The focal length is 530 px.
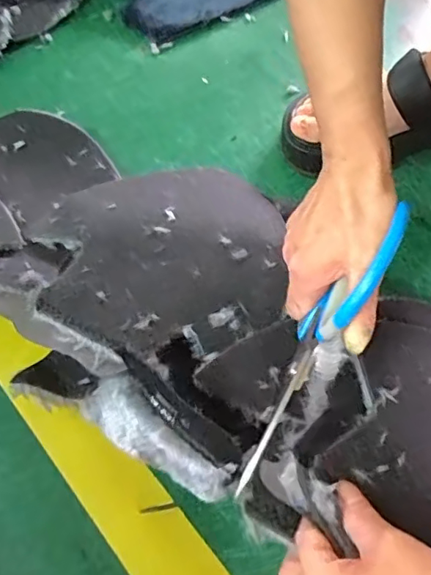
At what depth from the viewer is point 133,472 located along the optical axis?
0.386m

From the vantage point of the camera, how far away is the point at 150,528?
0.374 metres

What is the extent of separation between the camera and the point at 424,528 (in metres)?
0.317

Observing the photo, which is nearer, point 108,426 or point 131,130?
point 108,426

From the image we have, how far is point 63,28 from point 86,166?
0.701 feet

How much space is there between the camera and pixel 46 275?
0.407m

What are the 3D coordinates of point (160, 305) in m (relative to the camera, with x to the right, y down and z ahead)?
(-0.041, 0.012, 0.395)

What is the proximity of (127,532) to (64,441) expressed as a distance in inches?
2.94

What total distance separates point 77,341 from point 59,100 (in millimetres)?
285

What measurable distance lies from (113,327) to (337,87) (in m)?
0.218

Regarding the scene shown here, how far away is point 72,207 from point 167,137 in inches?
5.16

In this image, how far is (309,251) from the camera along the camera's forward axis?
325mm

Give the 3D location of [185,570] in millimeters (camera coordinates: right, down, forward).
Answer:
(-19, 182, 362)

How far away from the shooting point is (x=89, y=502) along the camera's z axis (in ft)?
1.238

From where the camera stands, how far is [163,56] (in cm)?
56.9

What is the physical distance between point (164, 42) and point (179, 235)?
0.272 m

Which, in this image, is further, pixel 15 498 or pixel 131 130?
pixel 131 130

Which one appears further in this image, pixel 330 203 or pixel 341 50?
pixel 330 203

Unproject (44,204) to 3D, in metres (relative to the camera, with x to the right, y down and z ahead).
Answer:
(-0.148, -0.073, 0.461)

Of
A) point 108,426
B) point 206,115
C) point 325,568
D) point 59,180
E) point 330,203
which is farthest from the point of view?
point 206,115

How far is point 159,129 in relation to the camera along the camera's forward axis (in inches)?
20.75

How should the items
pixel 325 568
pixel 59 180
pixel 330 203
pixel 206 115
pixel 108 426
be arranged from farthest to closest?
pixel 206 115
pixel 59 180
pixel 108 426
pixel 330 203
pixel 325 568

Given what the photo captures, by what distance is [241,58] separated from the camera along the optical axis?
1.851 feet
